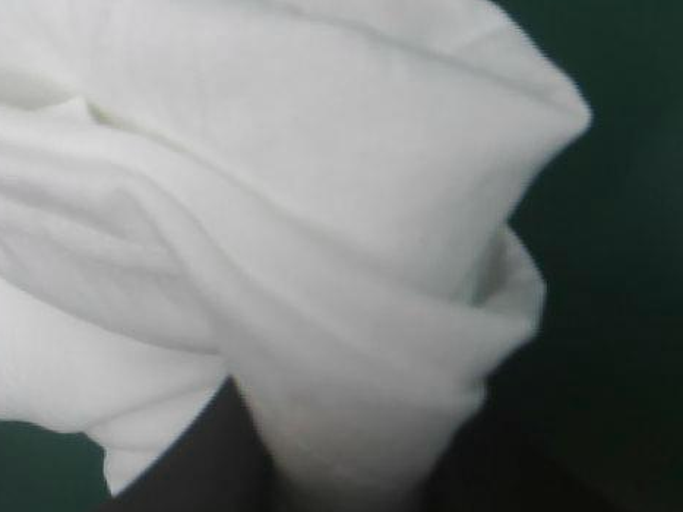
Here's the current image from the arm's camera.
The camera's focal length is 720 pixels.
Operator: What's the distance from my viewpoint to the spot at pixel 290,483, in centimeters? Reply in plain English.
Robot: The depth of the spot at pixel 290,483 is 8.8 cm.
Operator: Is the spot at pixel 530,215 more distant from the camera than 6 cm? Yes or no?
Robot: yes
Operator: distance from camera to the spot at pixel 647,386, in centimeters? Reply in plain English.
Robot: Relative to the camera, the spot at pixel 647,386 sits at a depth of 10.1 cm.
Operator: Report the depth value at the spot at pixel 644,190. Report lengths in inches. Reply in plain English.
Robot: The z-distance from the camera to the spot at pixel 644,190 is 3.8 in.
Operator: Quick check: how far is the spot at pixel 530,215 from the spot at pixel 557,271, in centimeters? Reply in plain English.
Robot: Measured point to point, the spot at pixel 530,215 and the spot at pixel 557,271 are 0.9 cm apart.
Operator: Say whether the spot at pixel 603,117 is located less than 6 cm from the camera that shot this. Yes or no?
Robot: no
